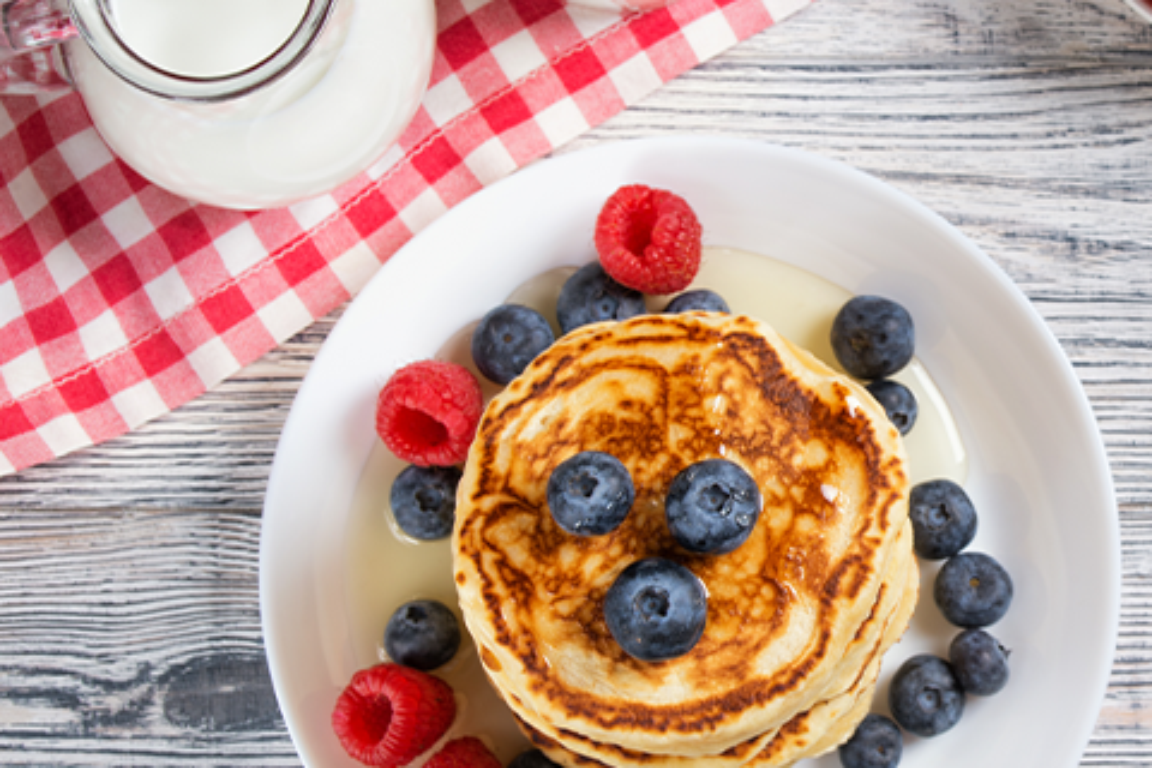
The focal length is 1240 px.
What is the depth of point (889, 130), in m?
0.294
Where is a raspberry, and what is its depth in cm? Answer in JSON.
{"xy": [649, 241], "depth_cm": 26.5}
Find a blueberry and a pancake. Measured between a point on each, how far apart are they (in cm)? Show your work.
Blueberry: at (656, 610), depth ≈ 21.9 cm
Pancake: at (747, 586), depth ≈ 23.6 cm
Gap in the image plane ≈ 1.8 cm
Depth gap = 23.6 − 21.9 = 1.7 cm
Total distance = √(gap in the image plane² + depth gap²) = √(1.8² + 1.7²) = 2.5 cm
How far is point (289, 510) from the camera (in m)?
0.263
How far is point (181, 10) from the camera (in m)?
0.224
